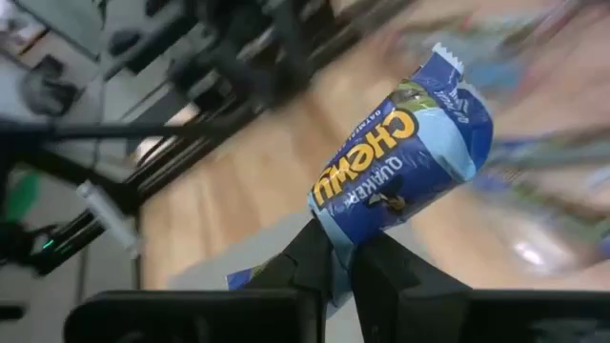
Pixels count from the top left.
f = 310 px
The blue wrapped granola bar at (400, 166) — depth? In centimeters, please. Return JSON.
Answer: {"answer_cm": 7.6}
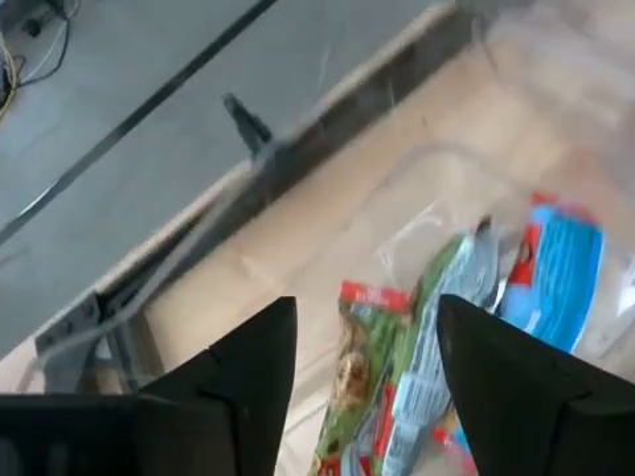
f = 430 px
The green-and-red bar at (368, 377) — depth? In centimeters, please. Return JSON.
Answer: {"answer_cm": 20.9}
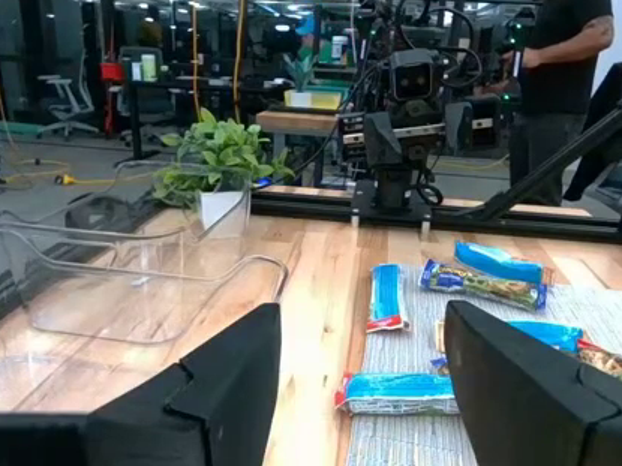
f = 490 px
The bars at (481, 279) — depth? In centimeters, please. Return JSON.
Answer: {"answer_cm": 55.3}
